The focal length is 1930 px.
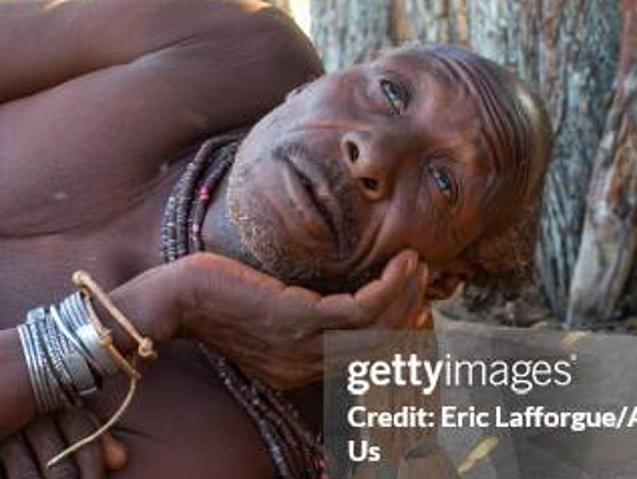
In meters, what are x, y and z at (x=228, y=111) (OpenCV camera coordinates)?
(-0.17, -0.24, 3.60)

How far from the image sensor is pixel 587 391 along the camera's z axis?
4096 mm

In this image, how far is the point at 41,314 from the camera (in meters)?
3.18

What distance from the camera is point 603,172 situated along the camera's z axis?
449 centimetres

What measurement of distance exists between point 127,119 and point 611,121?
1.37 m

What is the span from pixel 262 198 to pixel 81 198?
0.50 metres

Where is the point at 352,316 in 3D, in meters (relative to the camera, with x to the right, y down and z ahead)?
(0.06, 0.13, 3.12)

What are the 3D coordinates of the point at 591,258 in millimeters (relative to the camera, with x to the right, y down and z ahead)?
(639, 45, 4561)

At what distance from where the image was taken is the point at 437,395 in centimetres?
359

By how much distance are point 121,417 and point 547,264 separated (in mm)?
1683

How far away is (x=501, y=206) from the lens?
3.37 metres

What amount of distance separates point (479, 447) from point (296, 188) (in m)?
1.03

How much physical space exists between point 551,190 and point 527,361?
1.77ft

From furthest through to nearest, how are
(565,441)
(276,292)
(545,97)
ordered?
(545,97)
(565,441)
(276,292)

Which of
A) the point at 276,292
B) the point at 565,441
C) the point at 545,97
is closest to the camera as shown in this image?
the point at 276,292

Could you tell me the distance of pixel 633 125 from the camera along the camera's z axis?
174 inches

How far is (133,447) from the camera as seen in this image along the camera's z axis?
333 cm

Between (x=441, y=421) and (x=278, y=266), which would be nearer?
(x=278, y=266)

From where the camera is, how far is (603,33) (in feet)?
14.9

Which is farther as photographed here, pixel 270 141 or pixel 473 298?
pixel 473 298

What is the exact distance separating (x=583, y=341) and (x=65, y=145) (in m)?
1.30

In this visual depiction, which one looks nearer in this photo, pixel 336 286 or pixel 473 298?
pixel 336 286

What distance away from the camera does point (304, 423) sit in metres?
3.47
